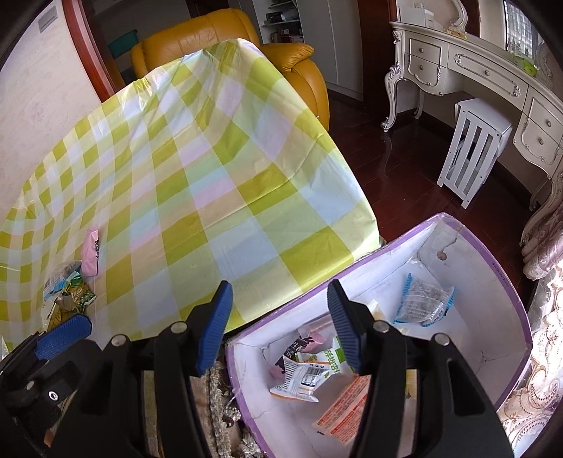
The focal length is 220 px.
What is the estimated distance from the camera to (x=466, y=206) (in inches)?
31.90

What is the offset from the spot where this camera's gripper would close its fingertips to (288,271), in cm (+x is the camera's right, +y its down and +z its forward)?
(0.5, -0.1, 6.2)

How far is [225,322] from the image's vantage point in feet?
0.328

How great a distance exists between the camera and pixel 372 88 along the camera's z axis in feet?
3.958

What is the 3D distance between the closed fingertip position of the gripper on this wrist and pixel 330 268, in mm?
76

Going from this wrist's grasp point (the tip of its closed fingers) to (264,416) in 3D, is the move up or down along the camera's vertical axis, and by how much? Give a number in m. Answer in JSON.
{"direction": "down", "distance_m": 0.156}

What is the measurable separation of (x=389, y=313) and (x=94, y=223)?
1.763 feet

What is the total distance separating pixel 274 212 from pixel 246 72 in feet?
0.689

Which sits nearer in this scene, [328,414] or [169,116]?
[328,414]

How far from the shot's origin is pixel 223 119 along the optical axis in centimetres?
30.5

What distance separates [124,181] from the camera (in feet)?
1.158

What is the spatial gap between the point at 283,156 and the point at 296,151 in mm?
20

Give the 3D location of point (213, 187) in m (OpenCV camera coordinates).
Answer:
(-0.088, -0.058, 0.273)

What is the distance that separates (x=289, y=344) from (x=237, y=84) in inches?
15.08

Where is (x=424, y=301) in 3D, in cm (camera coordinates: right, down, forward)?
(19.5, 9.5, 23.7)

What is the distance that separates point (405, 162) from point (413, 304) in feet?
3.680

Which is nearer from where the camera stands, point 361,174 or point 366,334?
point 366,334

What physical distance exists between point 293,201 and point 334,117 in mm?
1537

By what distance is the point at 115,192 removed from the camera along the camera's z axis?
13.44 inches

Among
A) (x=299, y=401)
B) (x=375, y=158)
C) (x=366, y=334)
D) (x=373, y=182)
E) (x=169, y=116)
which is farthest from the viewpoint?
(x=375, y=158)

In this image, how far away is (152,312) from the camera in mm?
189

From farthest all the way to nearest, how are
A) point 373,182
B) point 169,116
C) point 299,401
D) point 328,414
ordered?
point 373,182 > point 169,116 > point 299,401 > point 328,414

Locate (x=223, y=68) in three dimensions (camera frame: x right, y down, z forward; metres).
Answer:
(-0.094, -0.269, 0.273)

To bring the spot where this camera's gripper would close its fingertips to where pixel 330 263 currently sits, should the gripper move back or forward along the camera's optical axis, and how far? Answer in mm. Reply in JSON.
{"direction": "forward", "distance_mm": 61}

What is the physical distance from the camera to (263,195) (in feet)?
0.812

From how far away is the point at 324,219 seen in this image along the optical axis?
0.703 ft

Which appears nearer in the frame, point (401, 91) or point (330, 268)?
point (330, 268)
